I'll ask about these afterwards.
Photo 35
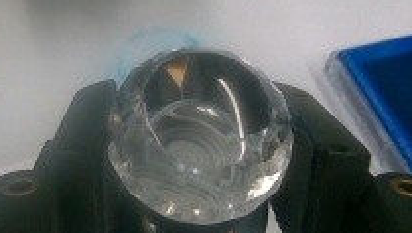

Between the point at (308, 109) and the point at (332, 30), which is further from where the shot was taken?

the point at (332, 30)

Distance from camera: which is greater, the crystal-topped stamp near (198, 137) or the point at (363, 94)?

the point at (363, 94)

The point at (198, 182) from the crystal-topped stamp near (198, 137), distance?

0.01 m

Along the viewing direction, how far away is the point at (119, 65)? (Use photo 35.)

0.22 m

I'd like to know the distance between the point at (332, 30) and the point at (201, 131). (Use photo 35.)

0.18 m

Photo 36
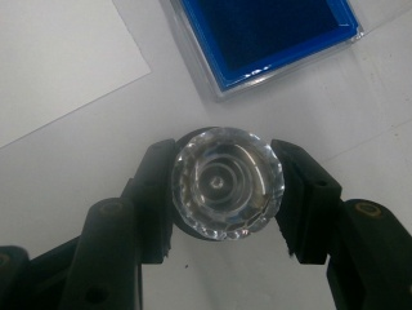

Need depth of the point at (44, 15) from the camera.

0.15 m

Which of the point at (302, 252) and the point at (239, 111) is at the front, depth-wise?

the point at (302, 252)

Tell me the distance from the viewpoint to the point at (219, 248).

0.15 m

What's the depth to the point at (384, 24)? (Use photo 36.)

0.17 m

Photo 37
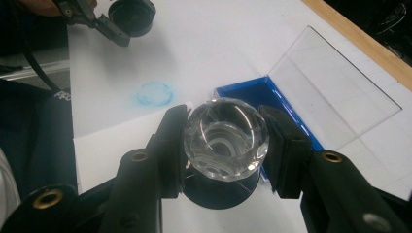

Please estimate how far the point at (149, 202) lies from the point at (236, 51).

0.34 m

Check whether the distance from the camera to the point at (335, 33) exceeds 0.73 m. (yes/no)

no

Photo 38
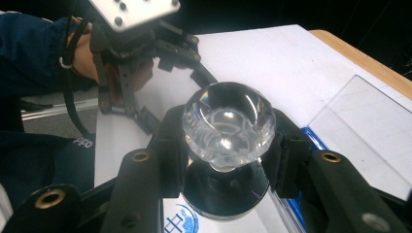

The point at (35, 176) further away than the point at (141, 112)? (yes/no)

yes

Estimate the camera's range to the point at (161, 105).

0.32 m

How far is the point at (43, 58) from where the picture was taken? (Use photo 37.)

1.15 m

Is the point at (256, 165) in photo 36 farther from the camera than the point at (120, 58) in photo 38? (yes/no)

no

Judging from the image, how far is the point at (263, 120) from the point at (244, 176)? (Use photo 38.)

0.03 m

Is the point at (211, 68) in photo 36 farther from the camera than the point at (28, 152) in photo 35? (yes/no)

no

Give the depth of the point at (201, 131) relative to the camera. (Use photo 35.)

0.08 m

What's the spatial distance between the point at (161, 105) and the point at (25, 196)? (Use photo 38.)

0.19 m

